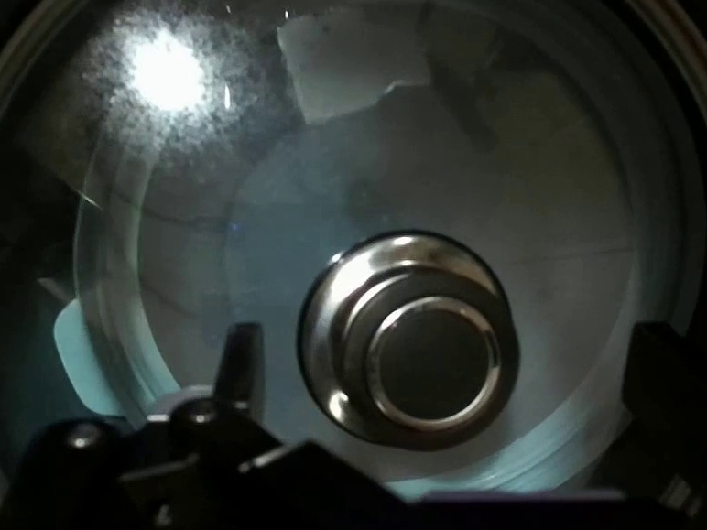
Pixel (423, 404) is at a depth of 17.1 centimeters.
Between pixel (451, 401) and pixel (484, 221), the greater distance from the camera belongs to pixel (484, 221).
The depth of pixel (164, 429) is 11.6 centimeters.
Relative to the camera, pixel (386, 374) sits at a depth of 16.8 centimeters.
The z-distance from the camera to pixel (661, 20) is 21.3 centimeters.
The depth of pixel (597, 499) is 9.8 centimeters.
